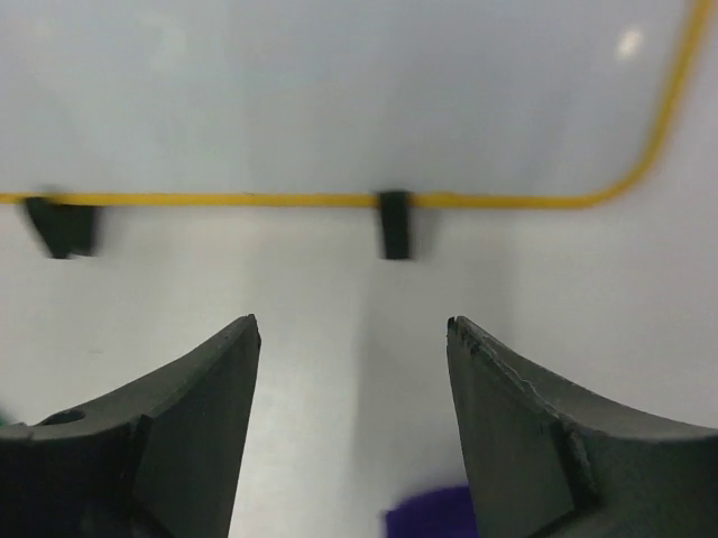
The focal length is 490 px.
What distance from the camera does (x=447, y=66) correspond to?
0.154 meters

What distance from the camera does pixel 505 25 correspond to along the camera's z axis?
14.2cm

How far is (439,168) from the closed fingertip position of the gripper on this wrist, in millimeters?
70

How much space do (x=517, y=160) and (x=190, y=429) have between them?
13.8 centimetres

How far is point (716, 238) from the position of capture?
0.652 feet

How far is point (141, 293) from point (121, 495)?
0.188 metres

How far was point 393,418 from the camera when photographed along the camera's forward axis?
0.667ft

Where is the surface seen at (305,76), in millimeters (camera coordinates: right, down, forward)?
(-18, -66, 166)

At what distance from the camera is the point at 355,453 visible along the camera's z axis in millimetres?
203

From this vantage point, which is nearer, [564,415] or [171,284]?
[564,415]

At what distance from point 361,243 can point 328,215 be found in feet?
0.069

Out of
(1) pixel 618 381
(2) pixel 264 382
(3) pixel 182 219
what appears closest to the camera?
(1) pixel 618 381

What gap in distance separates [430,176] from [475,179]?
0.017 m

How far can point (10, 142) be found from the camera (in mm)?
213

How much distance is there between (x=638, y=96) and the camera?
14.8 centimetres

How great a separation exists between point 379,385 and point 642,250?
12.4cm

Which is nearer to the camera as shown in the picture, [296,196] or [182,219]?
[296,196]

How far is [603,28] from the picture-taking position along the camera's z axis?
13.8 cm

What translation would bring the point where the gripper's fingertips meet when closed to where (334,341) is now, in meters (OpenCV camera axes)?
(-0.008, 0.015, 0.065)

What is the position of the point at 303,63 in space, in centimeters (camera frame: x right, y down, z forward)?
(-1.9, -6.9, 16.3)

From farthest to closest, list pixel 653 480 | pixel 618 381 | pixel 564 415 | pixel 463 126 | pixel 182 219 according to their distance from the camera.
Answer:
pixel 182 219 → pixel 618 381 → pixel 463 126 → pixel 564 415 → pixel 653 480

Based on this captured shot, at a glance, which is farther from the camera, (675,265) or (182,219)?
(182,219)

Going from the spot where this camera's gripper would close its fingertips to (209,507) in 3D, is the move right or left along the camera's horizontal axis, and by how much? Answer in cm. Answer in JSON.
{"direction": "left", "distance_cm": 2.9}

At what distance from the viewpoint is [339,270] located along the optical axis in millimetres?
221

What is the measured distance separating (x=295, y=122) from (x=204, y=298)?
0.098 m

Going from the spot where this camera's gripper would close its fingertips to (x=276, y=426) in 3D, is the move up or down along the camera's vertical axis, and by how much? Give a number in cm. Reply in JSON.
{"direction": "down", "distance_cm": 5.1}

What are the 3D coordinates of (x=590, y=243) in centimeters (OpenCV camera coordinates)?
(9.9, -1.1, 20.6)
